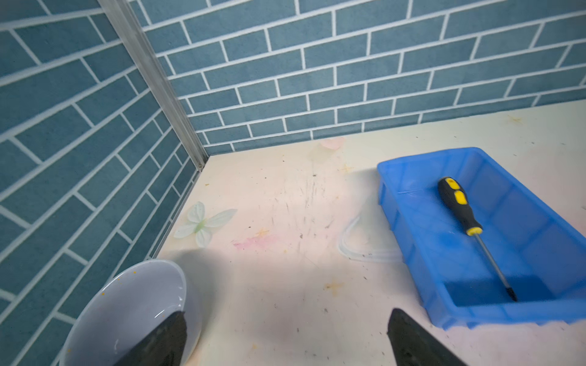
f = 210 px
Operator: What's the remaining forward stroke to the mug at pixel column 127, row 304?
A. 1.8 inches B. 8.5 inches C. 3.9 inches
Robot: C. 3.9 inches
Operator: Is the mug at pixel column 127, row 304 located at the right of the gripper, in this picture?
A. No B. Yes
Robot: A. No
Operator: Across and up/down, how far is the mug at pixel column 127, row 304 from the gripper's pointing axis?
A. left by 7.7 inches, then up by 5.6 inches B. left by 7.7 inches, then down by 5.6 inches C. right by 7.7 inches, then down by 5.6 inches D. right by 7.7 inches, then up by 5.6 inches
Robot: B. left by 7.7 inches, then down by 5.6 inches
